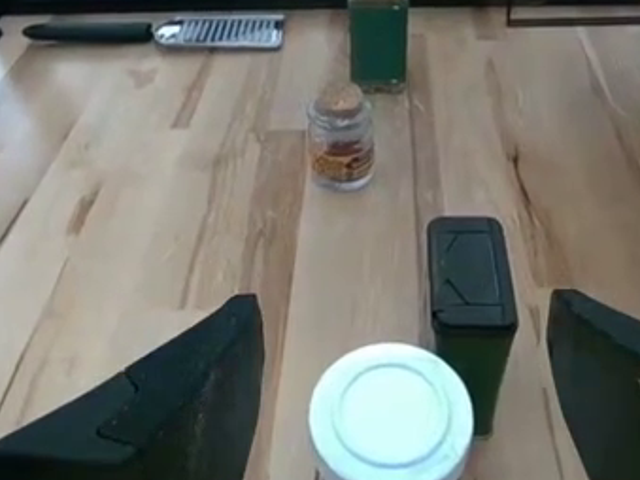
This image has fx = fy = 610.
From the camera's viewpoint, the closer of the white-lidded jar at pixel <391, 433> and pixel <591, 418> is pixel <591, 418>.
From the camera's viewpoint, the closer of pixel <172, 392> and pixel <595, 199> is pixel <172, 392>.
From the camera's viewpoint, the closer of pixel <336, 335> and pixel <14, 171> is pixel <336, 335>.
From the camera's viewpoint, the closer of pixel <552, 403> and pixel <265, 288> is pixel <552, 403>.
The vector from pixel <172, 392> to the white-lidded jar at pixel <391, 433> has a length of 10 cm.
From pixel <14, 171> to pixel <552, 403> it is 37 cm.
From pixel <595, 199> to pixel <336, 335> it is 19 cm.
